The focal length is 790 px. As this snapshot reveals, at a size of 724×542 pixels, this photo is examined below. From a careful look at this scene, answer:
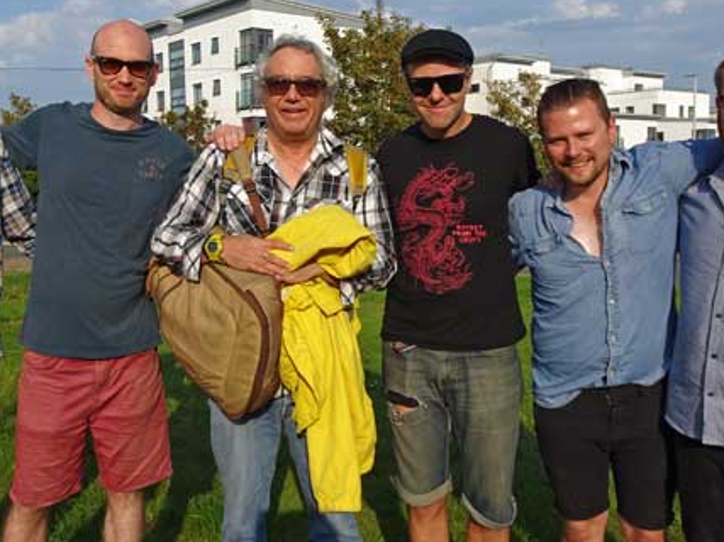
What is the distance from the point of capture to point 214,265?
335 cm

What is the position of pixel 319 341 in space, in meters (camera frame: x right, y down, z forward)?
(-0.17, 0.29, 3.20)

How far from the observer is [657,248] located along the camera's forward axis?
130 inches

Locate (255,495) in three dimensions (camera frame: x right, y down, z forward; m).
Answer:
(-0.46, 0.97, 3.36)

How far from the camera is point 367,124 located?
25723mm

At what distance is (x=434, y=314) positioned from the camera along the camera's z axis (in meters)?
3.60

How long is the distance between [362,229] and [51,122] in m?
1.64

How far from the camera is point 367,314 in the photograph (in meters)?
12.9

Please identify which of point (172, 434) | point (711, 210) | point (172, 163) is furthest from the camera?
point (172, 434)

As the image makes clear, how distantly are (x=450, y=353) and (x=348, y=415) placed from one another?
631 millimetres

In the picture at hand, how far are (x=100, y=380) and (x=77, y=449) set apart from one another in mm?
387

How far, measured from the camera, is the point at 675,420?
3.22 metres

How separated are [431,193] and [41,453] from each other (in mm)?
2163

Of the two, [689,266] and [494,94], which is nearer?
[689,266]

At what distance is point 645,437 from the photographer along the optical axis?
10.9 ft

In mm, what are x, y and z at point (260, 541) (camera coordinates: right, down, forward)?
(-447, 1190, 3431)

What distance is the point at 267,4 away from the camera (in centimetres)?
5716

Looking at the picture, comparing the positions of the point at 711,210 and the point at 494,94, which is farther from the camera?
the point at 494,94

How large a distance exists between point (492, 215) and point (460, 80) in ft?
2.01

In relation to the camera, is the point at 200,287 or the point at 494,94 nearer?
the point at 200,287

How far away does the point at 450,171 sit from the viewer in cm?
359

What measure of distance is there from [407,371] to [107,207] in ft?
5.10

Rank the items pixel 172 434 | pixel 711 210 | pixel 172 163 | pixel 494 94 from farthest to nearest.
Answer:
pixel 494 94
pixel 172 434
pixel 172 163
pixel 711 210
